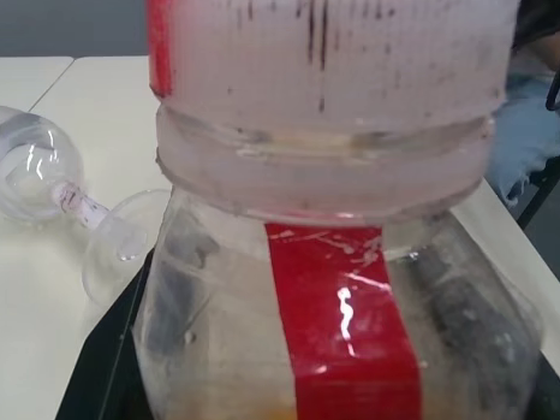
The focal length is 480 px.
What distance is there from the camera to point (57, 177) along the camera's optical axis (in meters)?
0.285

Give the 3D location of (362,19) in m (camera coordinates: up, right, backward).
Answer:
(0.023, 0.010, -0.058)

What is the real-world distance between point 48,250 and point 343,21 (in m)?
0.285

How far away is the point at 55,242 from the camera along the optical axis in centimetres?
29.9

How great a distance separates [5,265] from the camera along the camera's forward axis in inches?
11.10

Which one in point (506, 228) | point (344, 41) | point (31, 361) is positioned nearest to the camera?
point (344, 41)

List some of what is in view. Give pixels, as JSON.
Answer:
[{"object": "wine glass", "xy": [43, 178]}]

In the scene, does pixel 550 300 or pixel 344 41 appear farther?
pixel 550 300

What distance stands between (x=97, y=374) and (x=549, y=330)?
0.894 feet

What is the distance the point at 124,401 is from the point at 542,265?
0.314 meters

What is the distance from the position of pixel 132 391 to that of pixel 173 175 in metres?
0.029

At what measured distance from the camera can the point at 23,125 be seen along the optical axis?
0.947 feet

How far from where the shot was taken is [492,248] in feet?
1.049

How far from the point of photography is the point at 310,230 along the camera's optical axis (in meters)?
0.061

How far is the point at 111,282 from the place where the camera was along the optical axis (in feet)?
0.850

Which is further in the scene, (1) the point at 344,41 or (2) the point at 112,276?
(2) the point at 112,276

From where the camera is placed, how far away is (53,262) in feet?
0.932

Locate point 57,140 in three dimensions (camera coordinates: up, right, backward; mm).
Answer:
(45, -142, -293)
